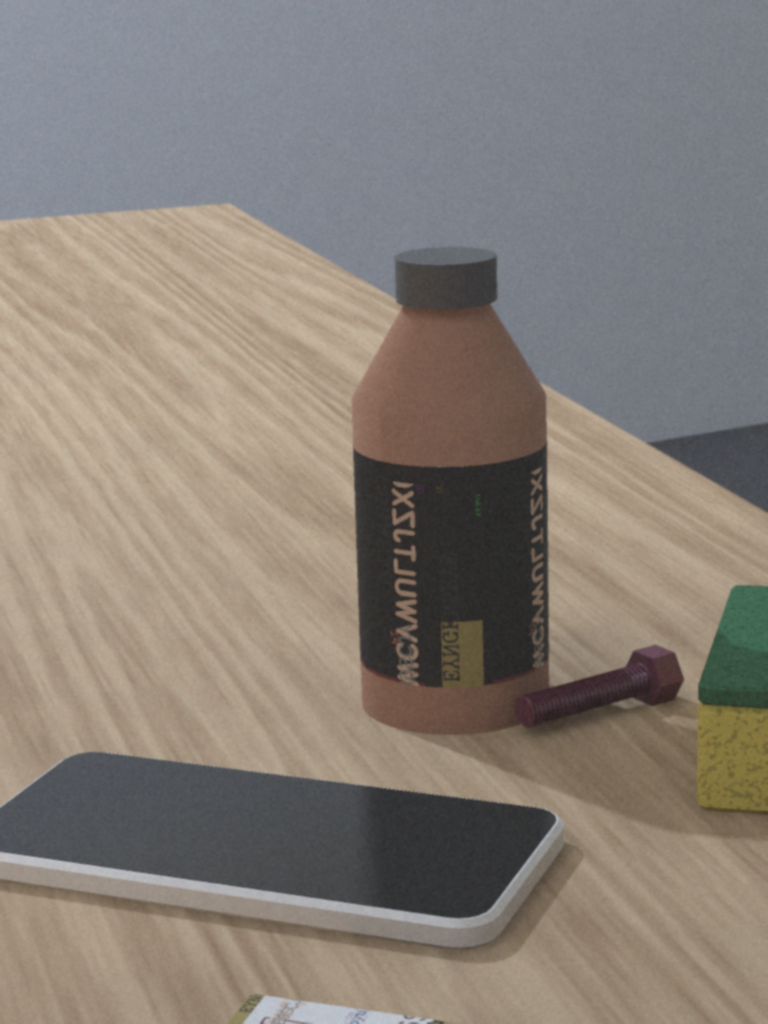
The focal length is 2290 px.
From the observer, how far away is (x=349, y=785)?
62.5 cm

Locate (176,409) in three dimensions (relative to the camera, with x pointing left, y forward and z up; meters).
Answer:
(0.099, 1.088, 0.049)

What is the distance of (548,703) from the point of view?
0.68m

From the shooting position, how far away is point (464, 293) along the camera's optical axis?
2.159 ft

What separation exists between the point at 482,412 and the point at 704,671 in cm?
9.9

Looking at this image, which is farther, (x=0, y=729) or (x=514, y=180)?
(x=514, y=180)

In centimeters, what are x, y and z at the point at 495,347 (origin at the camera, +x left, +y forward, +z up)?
(-3.2, 66.4, 4.8)

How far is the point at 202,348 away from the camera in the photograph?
1.22 m

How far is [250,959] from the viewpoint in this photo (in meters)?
0.55

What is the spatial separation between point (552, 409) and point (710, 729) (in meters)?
0.47

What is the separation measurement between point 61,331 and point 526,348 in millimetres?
3246

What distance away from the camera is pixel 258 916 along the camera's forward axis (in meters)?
0.56

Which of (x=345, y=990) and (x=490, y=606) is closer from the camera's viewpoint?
(x=345, y=990)

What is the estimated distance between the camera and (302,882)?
0.57m

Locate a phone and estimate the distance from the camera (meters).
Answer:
(279, 848), 0.587 meters

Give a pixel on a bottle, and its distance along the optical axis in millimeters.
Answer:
(450, 506), 660 millimeters

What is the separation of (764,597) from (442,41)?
12.040ft

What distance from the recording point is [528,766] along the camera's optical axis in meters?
0.66

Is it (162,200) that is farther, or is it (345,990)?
(162,200)
